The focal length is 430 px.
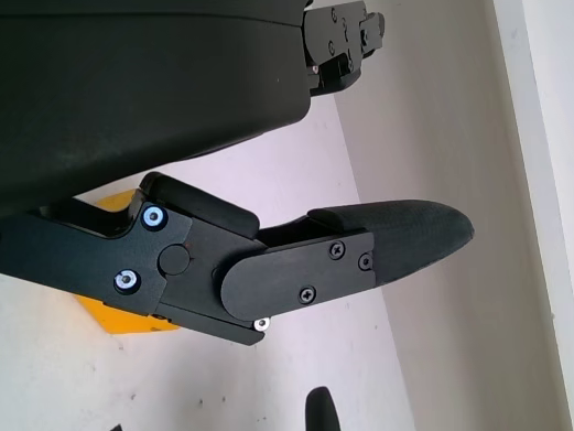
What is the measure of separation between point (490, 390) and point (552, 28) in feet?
1.46

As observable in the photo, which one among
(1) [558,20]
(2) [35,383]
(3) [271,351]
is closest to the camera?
(2) [35,383]

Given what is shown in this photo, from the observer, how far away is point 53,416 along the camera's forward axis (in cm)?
15.3

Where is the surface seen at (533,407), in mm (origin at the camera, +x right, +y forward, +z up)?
(316, 561, -245)

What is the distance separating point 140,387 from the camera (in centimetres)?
19.1

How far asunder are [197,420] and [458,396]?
480mm

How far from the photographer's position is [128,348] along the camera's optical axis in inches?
7.45

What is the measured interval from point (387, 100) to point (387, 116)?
19 mm

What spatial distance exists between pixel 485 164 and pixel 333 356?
296 millimetres

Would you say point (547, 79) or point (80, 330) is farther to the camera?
point (547, 79)

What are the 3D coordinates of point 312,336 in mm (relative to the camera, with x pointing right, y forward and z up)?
(21, 366, -102)

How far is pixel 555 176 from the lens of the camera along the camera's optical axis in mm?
491

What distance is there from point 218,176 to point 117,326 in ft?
0.45

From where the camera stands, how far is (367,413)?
44.5 cm

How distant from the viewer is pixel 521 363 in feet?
1.82

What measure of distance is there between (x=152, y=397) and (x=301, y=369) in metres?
0.16

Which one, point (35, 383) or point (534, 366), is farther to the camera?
point (534, 366)

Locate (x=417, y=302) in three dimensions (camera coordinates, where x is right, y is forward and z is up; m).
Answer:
(0.171, 0.577, -0.115)

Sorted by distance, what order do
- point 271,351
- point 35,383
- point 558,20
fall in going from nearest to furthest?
point 35,383 < point 271,351 < point 558,20

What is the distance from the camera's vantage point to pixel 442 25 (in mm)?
499

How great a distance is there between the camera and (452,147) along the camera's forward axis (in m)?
0.53

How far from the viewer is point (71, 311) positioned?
167 mm
